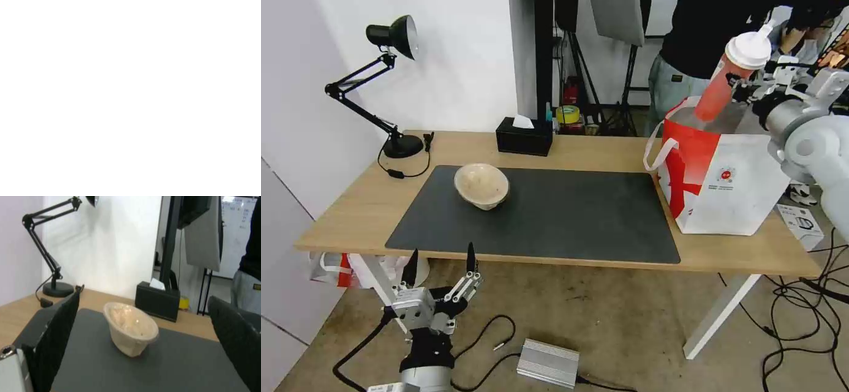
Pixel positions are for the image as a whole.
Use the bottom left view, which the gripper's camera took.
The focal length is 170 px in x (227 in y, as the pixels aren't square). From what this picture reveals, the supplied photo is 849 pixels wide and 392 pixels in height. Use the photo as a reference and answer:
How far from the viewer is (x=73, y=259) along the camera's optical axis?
99.8cm

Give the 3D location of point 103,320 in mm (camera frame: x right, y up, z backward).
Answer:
(-104, -76, -645)

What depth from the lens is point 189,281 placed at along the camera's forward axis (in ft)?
9.910

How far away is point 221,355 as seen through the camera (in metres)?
0.558

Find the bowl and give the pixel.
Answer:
(132, 330)

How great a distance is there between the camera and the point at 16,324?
20.53 inches

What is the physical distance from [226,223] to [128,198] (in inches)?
90.25

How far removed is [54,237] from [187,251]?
166.0 cm

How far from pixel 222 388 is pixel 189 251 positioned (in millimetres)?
1891

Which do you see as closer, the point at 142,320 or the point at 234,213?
the point at 142,320

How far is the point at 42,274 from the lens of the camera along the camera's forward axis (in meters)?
1.050

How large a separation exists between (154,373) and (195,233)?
1.834 m

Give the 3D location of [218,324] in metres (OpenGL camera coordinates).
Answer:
(0.065, -0.017, -0.122)

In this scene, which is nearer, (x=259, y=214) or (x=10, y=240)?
(x=10, y=240)

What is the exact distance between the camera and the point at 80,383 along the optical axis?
36.0 centimetres

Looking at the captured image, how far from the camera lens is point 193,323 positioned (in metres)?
0.783

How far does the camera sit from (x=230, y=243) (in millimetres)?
2608

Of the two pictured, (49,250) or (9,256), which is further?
(49,250)
